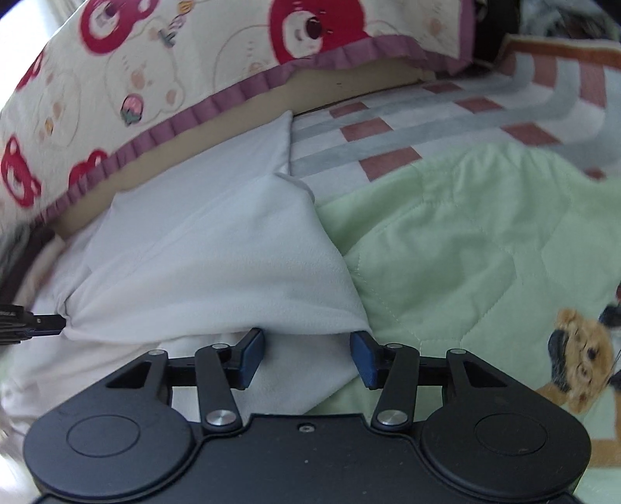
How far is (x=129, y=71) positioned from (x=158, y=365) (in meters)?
0.665

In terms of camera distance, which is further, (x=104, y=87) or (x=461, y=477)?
(x=104, y=87)

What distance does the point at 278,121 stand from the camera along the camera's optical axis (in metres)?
0.527

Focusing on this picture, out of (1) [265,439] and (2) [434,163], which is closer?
(1) [265,439]

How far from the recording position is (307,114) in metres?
0.533

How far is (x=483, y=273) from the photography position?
149mm

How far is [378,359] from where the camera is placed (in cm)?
9.4

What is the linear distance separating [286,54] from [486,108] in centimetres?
37.3

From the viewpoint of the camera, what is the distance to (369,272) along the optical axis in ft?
0.549

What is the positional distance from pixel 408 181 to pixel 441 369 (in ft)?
0.465

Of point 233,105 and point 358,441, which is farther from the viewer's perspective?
point 233,105

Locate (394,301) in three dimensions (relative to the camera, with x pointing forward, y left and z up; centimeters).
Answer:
(15.5, -4.7, -1.9)

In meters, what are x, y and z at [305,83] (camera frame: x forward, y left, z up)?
(0.504, 0.008, 0.375)

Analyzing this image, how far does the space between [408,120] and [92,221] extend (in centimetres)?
82.8

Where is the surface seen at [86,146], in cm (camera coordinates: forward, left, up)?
(51.9, 56.2, 30.4)

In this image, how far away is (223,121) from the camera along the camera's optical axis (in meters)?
0.543

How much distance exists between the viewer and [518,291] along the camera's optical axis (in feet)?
0.444

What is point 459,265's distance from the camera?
156 mm

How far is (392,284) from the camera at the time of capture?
16.0 cm

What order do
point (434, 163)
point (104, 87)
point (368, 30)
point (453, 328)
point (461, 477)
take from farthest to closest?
point (104, 87) > point (368, 30) > point (434, 163) > point (453, 328) > point (461, 477)

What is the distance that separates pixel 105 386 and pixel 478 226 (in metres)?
0.207

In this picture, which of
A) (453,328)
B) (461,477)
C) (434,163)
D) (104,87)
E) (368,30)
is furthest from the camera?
(104,87)

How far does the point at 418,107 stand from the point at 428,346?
425mm
